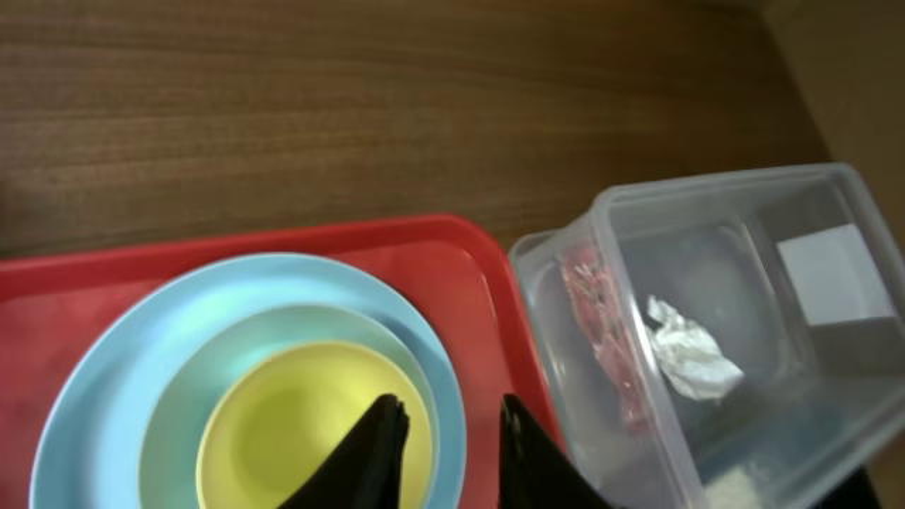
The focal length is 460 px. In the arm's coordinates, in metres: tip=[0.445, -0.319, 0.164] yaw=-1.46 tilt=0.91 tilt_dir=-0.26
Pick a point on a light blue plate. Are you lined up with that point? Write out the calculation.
Light blue plate: at (89, 447)
Spot straight below the gripper: (313, 424)
Gap right in the image ~ -0.092 m
Gap up in the image ~ -0.011 m
Image right, in the arm's axes = (cos(yaw), sin(yaw)) = (cos(-1.46), sin(-1.46)) = (0.111, -0.994)
Image up, in the arm's axes = (-sin(yaw), cos(yaw)) = (0.994, 0.111)
Move = gap right * image right + gap up * image up = -0.092 * (0.111, -0.994) + (-0.011) * (0.994, 0.111) = (-0.021, 0.090) m
New position = tip + move = (0.445, -0.319) + (-0.021, 0.090) = (0.424, -0.229) m
Distance to move = sqrt((-0.021)**2 + 0.090**2) = 0.092 m
Lined up (within 0.02 m)? 0.092 >= 0.02, so no
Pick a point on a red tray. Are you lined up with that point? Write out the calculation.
Red tray: at (429, 253)
Spot straight below the gripper: (313, 424)
Gap right in the image ~ 0.060 m
Gap up in the image ~ 0.104 m
Image right, in the arm's axes = (cos(yaw), sin(yaw)) = (cos(-1.46), sin(-1.46)) = (0.111, -0.994)
Image up, in the arm's axes = (-sin(yaw), cos(yaw)) = (0.994, 0.111)
Move = gap right * image right + gap up * image up = 0.060 * (0.111, -0.994) + 0.104 * (0.994, 0.111) = (0.110, -0.048) m
New position = tip + move = (0.445, -0.319) + (0.110, -0.048) = (0.555, -0.367) m
Distance to move = sqrt(0.110**2 + (-0.048)**2) = 0.120 m
Lined up (within 0.02 m)? 0.120 >= 0.02, so no
